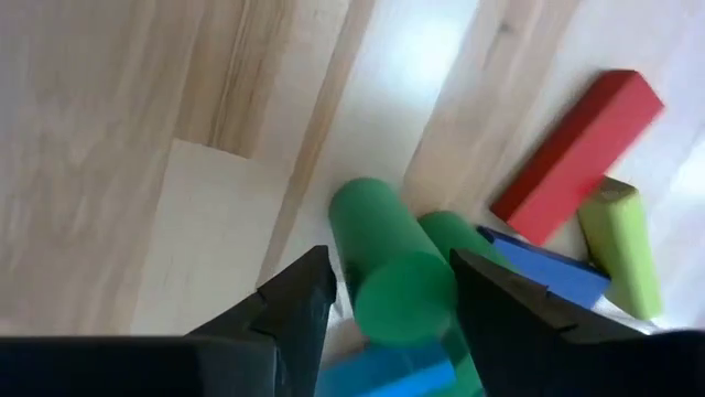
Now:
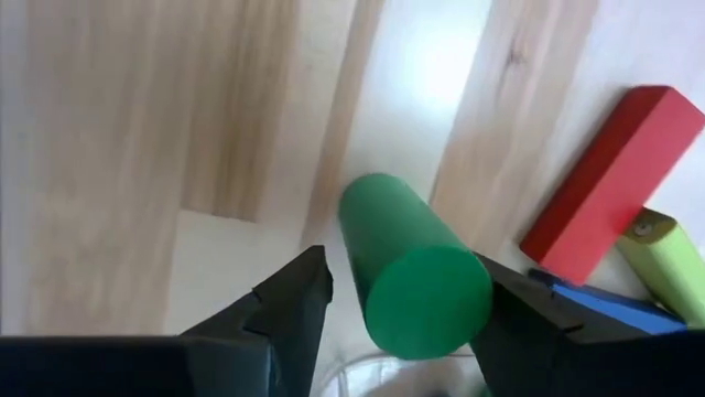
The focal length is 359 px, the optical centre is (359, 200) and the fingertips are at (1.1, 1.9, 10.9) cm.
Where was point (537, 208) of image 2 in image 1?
[509, 174]
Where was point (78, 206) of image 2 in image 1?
[70, 118]
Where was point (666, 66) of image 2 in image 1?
[636, 55]
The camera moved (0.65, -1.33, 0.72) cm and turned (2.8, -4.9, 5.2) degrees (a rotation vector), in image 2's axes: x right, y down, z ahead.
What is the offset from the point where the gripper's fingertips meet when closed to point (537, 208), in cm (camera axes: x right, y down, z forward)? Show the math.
Match in image 1: (509, 174)
Lens distortion: small
Corrected for the turn = (509, 174) rotated by (-2.8, 4.9, -5.2) degrees = (544, 175)
Disparity in y = 175 - 208 = -33 px
Pixels from centre = 175 - 200 = -25 px
Depth = (focal length * move down - pixels from centre * move ahead) / disparity = (359 * (-1.33) - (-25) * 0.72) / (-33) = (-477.47 - (-18)) / (-33) = -459.47 / (-33) = 13.9 cm
Right of the camera = (x - centre x) * depth / focal length = (537 - 359) * 13.9 / 359 = 6.9 cm
Down from the camera = (y - centre y) * depth / focal length = (208 - 200) * 13.9 / 359 = 0.3 cm
Offset = (right, down, depth) - fingertips = (6.9, 0.3, 13.9) - (1.1, 1.9, 10.9) = (5.8, -1.6, 3.0) cm
Between the fingers? no
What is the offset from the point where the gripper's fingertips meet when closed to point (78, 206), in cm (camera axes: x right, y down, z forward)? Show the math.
Match in image 1: (70, 118)
Lens distortion: small
Corrected for the turn = (70, 118) rotated by (-2.8, 4.9, -5.2) degrees = (115, 164)
Disparity in y = 164 - 206 = -42 px
Pixels from centre = 164 - 200 = -36 px
Depth = (focal length * move down - pixels from centre * move ahead) / disparity = (359 * (-1.33) - (-36) * 0.72) / (-42) = (-477.47 - (-25.92)) / (-42) = -451.55 / (-42) = 10.8 cm
Right of the camera = (x - centre x) * depth / focal length = (78 - 359) * 10.8 / 359 = -8.5 cm
Down from the camera = (y - centre y) * depth / focal length = (206 - 200) * 10.8 / 359 = 0.2 cm
Offset = (right, down, depth) - fingertips = (-8.5, 0.2, 10.8) - (1.1, 1.9, 10.9) = (-9.6, -1.7, -0.1) cm
Between the fingers? no
